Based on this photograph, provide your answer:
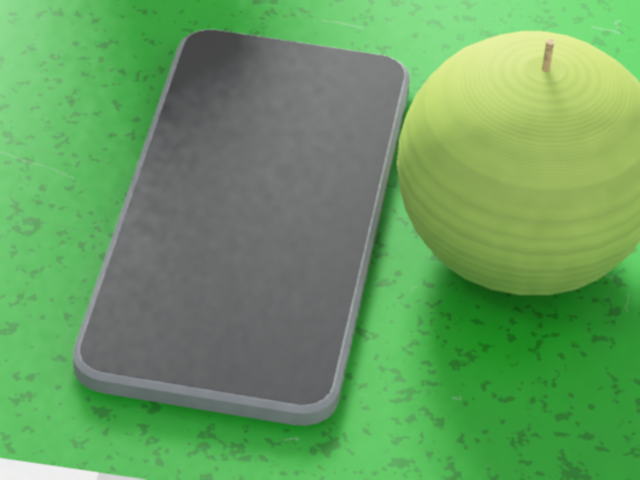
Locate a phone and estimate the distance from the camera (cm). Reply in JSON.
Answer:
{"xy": [247, 230], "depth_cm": 68.5}

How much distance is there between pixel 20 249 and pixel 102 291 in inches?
1.44

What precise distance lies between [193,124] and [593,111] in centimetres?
14.0

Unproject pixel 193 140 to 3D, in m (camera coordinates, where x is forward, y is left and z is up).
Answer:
(0.712, 0.039, 0.031)

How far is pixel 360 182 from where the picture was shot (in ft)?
2.304

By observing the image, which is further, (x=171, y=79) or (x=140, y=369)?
(x=171, y=79)

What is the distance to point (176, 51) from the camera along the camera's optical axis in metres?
0.745

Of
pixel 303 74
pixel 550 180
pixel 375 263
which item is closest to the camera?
pixel 550 180

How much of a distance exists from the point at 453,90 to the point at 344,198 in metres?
0.064

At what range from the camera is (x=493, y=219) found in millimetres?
639

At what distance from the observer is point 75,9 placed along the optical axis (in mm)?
768

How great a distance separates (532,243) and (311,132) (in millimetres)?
105

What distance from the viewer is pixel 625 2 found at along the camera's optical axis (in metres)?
0.785

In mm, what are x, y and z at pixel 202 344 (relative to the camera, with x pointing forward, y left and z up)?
(651, 33, -30)

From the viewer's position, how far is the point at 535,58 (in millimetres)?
649

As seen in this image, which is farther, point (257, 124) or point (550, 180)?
point (257, 124)

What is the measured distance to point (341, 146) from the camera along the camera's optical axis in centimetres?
71.4

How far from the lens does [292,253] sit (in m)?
0.679
